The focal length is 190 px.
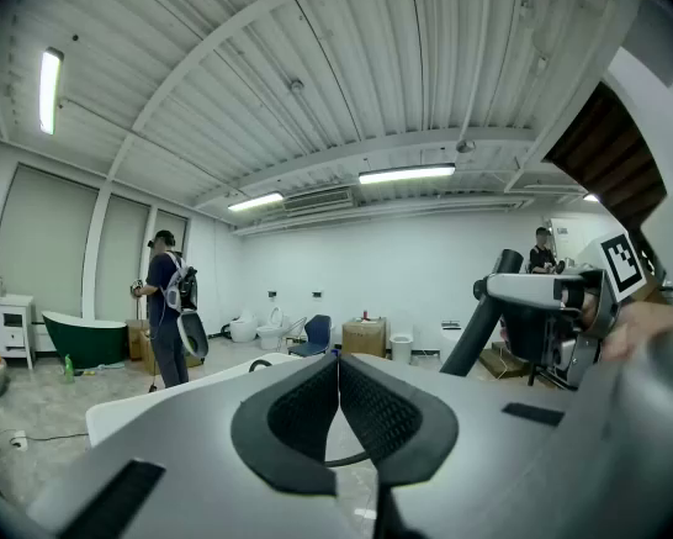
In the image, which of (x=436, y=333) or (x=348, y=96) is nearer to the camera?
(x=348, y=96)

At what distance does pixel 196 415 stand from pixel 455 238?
359.0 centimetres

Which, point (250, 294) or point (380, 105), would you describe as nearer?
point (380, 105)

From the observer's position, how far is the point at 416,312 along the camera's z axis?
301.3 cm

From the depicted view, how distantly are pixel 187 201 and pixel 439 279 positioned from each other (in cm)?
489.2

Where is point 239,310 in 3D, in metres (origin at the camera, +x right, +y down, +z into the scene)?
(-2.411, 1.029, 4.295)

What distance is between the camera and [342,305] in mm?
3494

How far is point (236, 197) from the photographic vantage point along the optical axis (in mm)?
3115

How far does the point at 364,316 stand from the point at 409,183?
90.98 inches

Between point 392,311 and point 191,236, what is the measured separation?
4245mm

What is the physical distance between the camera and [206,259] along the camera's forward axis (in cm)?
357.6

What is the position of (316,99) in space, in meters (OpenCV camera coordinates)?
(-0.187, -1.576, 1.344)

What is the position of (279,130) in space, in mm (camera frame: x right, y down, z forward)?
(-633, -1538, 1706)

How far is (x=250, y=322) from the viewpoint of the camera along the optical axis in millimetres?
3691

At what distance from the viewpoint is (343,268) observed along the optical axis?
3.55 meters

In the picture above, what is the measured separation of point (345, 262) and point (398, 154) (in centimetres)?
206.7

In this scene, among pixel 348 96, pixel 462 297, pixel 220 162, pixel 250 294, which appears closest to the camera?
pixel 348 96

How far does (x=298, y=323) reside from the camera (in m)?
3.74

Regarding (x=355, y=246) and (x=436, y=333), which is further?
(x=355, y=246)

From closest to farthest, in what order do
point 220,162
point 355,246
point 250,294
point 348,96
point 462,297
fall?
point 348,96, point 220,162, point 462,297, point 355,246, point 250,294

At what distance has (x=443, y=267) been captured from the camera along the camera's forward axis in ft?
9.59

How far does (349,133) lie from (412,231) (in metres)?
2.00

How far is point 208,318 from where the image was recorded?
3530mm
